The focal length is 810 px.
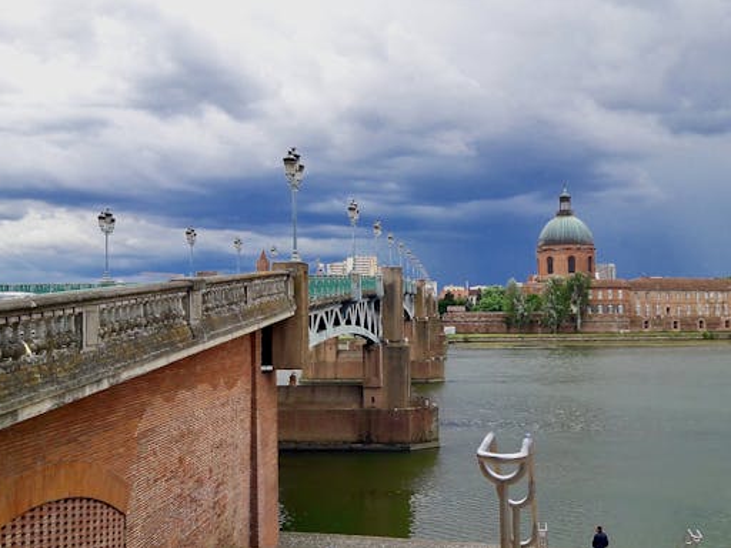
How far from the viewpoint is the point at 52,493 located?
30.0 ft

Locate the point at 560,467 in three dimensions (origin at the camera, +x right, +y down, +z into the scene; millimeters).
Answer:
(7511, 7465, 31390)

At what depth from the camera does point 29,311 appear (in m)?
8.25

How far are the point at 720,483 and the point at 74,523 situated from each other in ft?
82.9

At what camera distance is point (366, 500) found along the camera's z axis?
2761 cm

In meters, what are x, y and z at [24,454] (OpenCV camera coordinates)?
(-3.67, 1.95, 8.60)

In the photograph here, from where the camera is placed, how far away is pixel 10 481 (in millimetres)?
8349

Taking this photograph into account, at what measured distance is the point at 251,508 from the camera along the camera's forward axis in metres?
16.7

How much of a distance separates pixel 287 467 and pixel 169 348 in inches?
869

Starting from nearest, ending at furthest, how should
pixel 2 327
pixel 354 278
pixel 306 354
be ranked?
pixel 2 327 → pixel 306 354 → pixel 354 278

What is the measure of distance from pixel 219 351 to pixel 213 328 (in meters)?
1.58

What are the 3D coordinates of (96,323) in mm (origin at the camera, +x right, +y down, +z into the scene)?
(-3194, 586, 9506)

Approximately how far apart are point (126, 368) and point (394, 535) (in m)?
15.5

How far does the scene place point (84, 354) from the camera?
9.16m

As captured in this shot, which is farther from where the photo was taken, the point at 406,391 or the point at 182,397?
the point at 406,391

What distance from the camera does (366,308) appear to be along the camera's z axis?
122ft

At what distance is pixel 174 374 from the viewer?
41.6 feet

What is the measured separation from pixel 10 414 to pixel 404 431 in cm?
2900

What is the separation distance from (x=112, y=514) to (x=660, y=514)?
19292 millimetres

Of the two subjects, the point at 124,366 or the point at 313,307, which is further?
the point at 313,307

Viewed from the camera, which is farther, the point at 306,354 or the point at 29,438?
the point at 306,354

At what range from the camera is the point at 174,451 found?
1262 cm

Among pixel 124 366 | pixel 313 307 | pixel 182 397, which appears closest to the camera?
pixel 124 366
